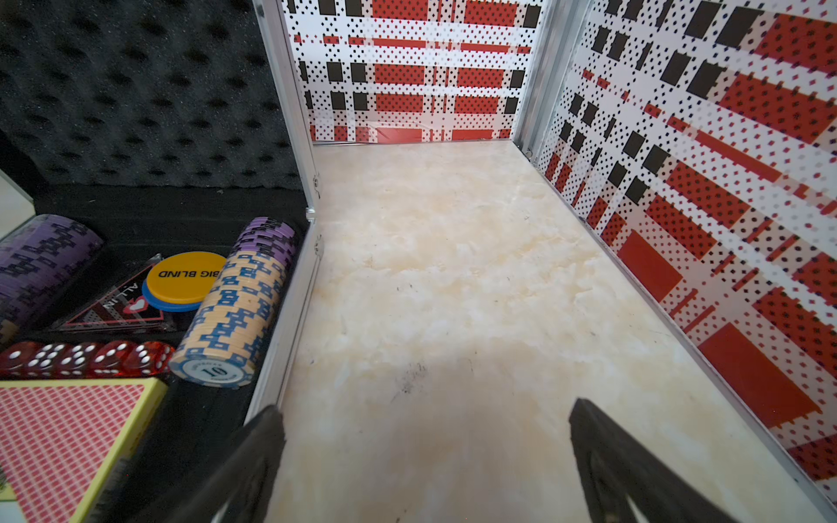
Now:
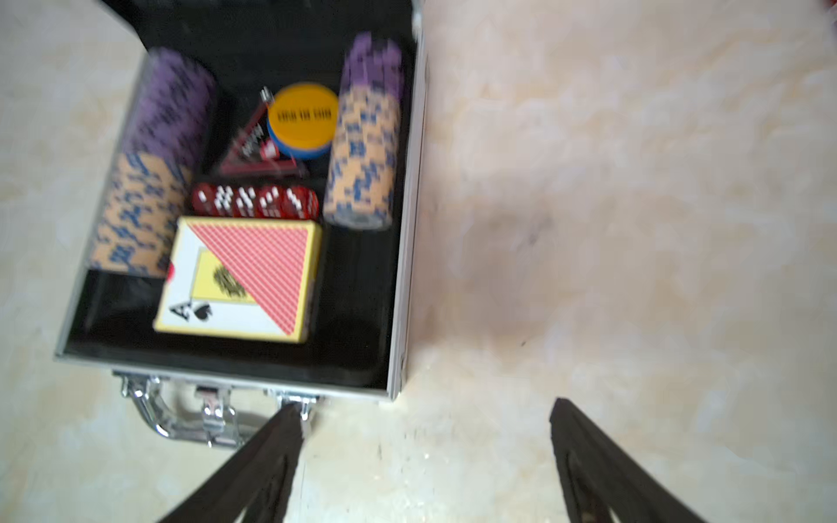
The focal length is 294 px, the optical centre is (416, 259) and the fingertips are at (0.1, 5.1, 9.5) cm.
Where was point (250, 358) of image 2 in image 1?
out of view
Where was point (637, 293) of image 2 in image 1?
[508, 437]
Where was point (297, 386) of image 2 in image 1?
out of view
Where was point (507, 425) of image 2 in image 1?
out of view
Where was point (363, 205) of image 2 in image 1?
[219, 351]
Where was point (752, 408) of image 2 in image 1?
out of view
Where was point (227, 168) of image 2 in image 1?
[72, 324]
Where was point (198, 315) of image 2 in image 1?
out of view
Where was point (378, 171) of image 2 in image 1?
[246, 318]
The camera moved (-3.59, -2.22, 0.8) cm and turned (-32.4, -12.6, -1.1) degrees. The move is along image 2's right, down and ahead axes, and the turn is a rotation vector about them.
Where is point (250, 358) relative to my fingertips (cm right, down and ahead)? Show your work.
In image 1: out of view, so can't triangulate
Estimated depth ≈ 15.7 cm
Right of the camera ≈ -8.9 cm
Down from the camera ≈ 5.0 cm
Offset = (right, down, depth) − fingertips = (-8.9, 5.0, 15.7) − (0.1, 5.1, 9.5) = (-9.0, -0.1, 6.2) cm
Between the fingers? no
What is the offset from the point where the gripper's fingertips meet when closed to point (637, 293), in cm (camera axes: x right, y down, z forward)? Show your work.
In image 1: (508, 437)
Lens distortion: small
With the camera's turn undone = (508, 437) rotated by (32.4, 12.6, 1.1) degrees = (564, 261)
Shift in x = 564 − 637 = -73 px
Pixels from centre = 564 − 416 = 148 px
Depth = (focal length × move right − pixels from centre × move ahead) / shift = (294 × (-3.59) − 148 × 0.8) / (-73) = (-1055.46 − 118.4) / (-73) = -1173.86 / (-73) = 16.1 cm
Right of the camera ≈ 12.1 cm
Down from the camera ≈ 1.7 cm
Offset = (right, down, depth) − fingertips = (12.1, 1.7, 16.1) − (0.1, 5.1, 9.5) = (12.0, -3.4, 6.6) cm
Between the fingers? no
